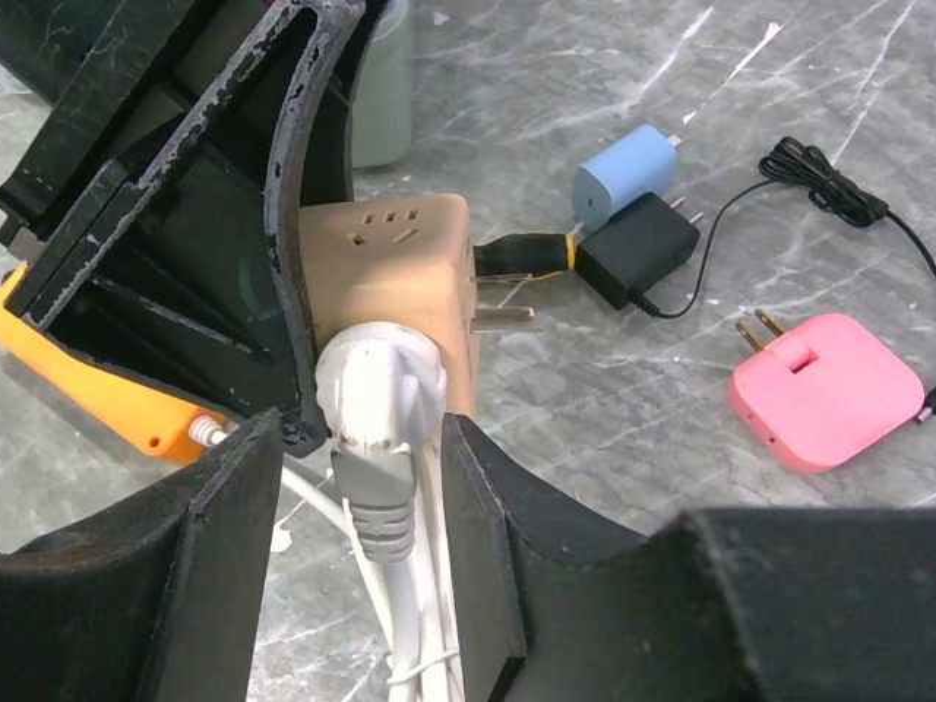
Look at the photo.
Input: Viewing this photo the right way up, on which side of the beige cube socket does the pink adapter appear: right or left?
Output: right
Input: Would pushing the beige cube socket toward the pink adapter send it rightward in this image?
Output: yes
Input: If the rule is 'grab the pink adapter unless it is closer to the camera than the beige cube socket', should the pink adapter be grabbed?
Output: yes
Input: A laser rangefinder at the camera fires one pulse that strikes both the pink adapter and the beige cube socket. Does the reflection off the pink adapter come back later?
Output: yes
